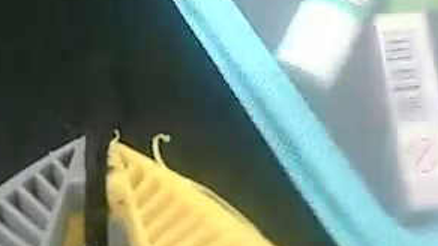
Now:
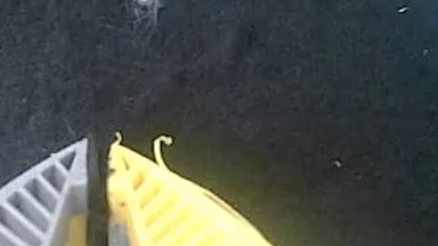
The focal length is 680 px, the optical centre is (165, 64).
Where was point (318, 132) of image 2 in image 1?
out of view
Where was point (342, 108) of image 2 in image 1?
out of view
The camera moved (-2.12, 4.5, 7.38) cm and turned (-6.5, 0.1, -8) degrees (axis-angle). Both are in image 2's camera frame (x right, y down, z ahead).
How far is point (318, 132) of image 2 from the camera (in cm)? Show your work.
Same point in image 1: out of view, so can't triangulate
Depth by eye ~ 14.5 cm
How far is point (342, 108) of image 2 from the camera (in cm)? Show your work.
Same point in image 1: out of view, so can't triangulate
Depth by eye ~ 14.5 cm
